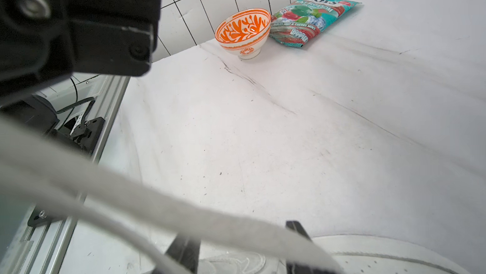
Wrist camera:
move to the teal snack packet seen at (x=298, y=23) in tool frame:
Right 109 millimetres, up 51 millimetres, forward 377 millimetres
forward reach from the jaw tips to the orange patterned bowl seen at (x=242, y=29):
416 millimetres
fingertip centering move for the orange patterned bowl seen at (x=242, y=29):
Left 1 millimetre, then up 35 millimetres
